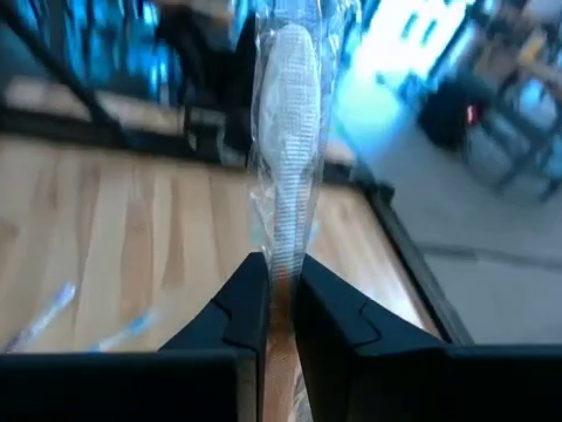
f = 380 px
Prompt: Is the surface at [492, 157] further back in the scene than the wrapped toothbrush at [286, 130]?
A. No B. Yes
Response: B

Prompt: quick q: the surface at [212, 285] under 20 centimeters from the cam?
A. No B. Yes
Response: A

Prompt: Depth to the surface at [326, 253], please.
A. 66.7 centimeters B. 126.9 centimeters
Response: A

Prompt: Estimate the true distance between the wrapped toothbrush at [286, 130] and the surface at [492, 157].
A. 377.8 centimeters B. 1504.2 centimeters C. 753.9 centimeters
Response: A

